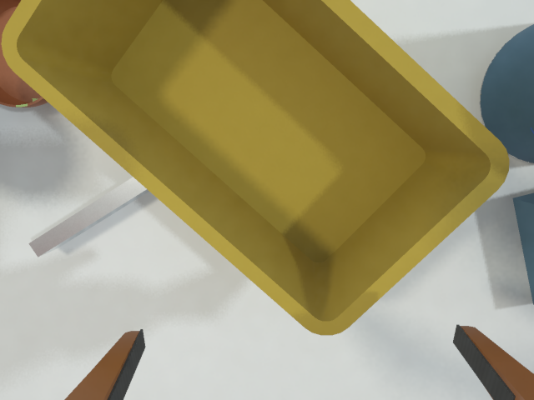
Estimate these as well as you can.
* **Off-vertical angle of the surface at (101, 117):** 0 degrees
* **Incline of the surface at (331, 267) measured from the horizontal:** 90 degrees
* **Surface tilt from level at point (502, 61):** 90 degrees
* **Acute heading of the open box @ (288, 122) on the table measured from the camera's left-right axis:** 42 degrees
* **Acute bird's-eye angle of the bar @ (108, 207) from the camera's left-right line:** 31 degrees
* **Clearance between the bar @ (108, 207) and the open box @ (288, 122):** 0.5 cm
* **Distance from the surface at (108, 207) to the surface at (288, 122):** 10.4 cm
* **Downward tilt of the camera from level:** 78 degrees
